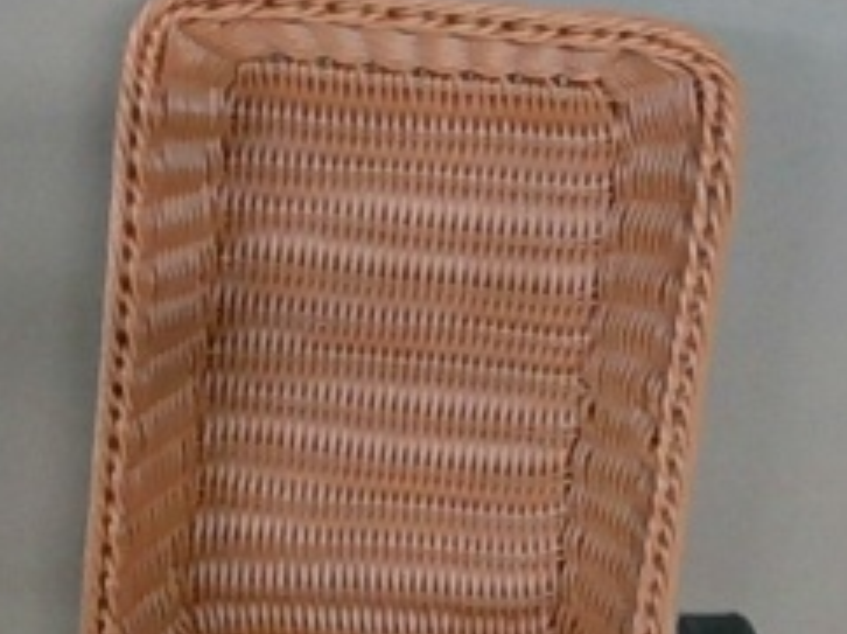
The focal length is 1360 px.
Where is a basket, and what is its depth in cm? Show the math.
Pixel: (418, 229)
Edge pixels: (104, 366), (693, 424)
Span in the image = sqrt((693 - 104)^2 + (424 - 366)^2) = 592 px
Real span: about 24.2 cm
Distance from the camera = focal length * real span / span in the image = 1360 * 24.2 / 592 = 55.6 cm
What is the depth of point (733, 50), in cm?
58.8
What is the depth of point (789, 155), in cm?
59.3
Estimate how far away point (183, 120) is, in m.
0.569
